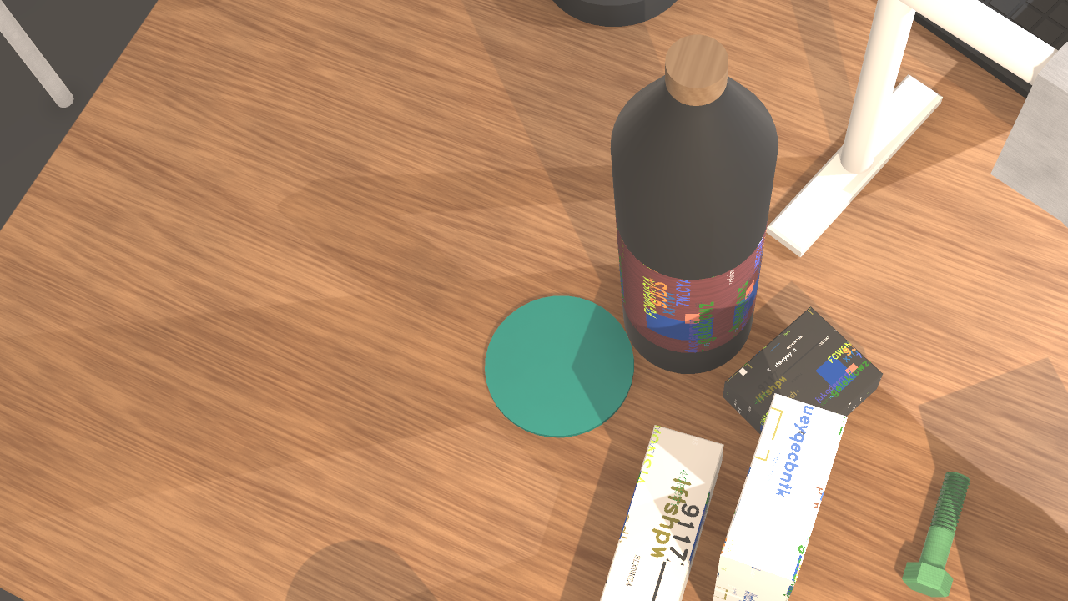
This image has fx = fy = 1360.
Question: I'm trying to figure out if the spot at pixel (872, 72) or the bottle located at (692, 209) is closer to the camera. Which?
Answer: The bottle located at (692, 209)

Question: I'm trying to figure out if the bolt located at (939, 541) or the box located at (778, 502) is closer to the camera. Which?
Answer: The box

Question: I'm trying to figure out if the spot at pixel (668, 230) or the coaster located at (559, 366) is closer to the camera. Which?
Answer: The spot at pixel (668, 230)

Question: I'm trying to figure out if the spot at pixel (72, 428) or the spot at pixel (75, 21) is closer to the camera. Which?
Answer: The spot at pixel (72, 428)

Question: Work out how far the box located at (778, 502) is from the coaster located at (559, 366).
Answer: 0.256 m

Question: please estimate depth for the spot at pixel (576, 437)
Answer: 0.904 m

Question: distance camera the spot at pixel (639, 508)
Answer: 0.839 m

